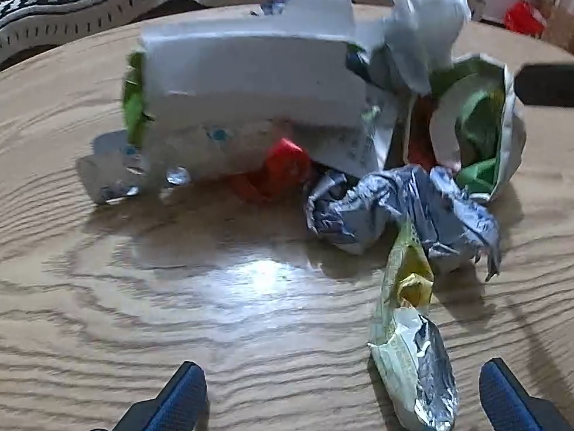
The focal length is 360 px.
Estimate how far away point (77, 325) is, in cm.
12.2
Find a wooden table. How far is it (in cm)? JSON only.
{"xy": [45, 295], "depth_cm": 12.5}
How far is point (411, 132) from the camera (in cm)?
19.4
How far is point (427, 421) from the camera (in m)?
0.103
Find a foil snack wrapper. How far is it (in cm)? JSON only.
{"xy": [414, 366], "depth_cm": 11.3}
